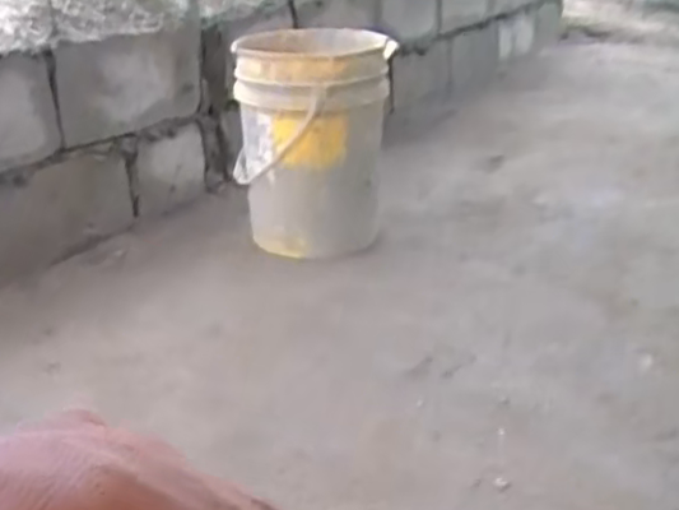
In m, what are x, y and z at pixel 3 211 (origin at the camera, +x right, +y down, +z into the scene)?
(-0.628, -0.082, 1.526)

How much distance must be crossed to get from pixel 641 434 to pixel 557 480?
0.170 metres

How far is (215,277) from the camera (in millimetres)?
1560

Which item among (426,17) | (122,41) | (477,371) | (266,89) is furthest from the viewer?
(426,17)

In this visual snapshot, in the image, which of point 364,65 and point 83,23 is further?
point 83,23

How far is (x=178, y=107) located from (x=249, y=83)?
0.356m

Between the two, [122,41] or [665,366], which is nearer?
[665,366]

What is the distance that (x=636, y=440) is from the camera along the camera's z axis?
3.635 feet

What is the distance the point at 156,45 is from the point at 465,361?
1020 millimetres

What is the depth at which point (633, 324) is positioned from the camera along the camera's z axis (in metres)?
1.397

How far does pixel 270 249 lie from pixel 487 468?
33.08 inches

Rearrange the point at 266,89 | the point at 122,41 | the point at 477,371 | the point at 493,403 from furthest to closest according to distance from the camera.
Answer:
the point at 122,41 → the point at 266,89 → the point at 477,371 → the point at 493,403

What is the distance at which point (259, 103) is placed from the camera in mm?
1569

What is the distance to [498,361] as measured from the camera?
52.77 inches

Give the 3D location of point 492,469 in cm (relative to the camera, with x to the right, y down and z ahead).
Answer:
(18.9, 26.5, 103.6)

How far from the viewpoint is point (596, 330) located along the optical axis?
4.551 ft

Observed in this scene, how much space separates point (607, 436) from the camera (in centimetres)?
111.5

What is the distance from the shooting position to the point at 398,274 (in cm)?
167.4

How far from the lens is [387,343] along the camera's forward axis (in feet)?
4.517

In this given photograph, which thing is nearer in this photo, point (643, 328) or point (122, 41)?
point (643, 328)

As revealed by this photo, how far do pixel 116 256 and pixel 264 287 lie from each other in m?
0.305

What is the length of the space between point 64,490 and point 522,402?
1.102m

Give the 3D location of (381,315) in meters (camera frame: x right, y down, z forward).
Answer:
(0.071, 0.103, 1.415)
